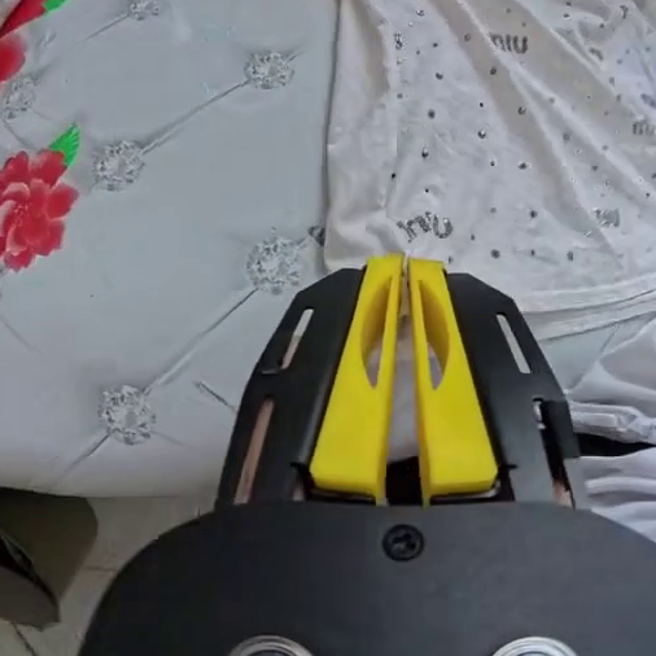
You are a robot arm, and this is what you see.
Any idea how far the spot at pixel (113, 337) is from the spot at pixel (149, 254)?
A. 2.2 inches
B. 1.5 inches
A.
Can you tell how far the spot at pixel (362, 434) is from the camera?
A. 5.0 inches
B. 2.9 inches
B.
Depth ordering question: the spot at pixel (320, 267) in front of the spot at pixel (302, 485) relative to the camera?
A. No
B. Yes
A.
is the spot at pixel (602, 239) behind the spot at pixel (113, 337) depth-wise
A. No
B. Yes
B.
At what distance from the camera does the spot at pixel (149, 254) appear?
A. 8.6 inches
B. 4.9 inches
A.
Depth estimate for the spot at pixel (319, 243), please.
A. 9.2 inches
B. 2.8 inches
C. 1.6 inches
D. 5.1 inches
A.
